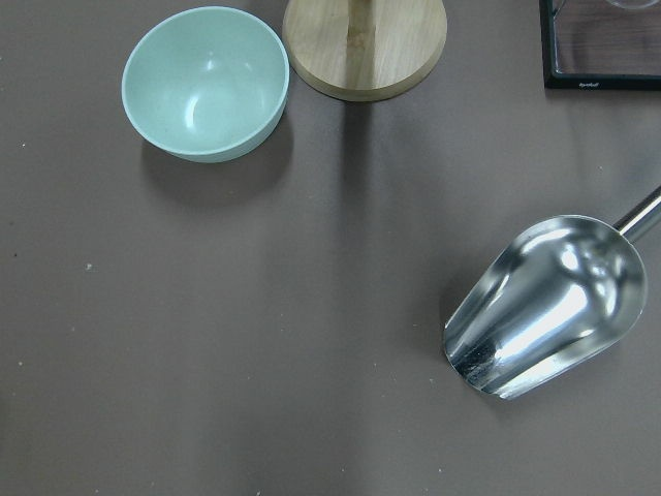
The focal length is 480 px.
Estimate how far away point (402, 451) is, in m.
0.353
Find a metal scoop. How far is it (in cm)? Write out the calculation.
Location: (563, 293)
Edges: (446, 354), (635, 251)
Apparent size = sqrt((635 - 446)^2 + (354 - 251)^2) = 215 px
Actual size: about 15.0 cm
Depth = focal length * actual size / apparent size = 480 * 15.0 / 215 = 33.5 cm
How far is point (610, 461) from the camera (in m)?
0.342
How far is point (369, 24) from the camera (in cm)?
43.2
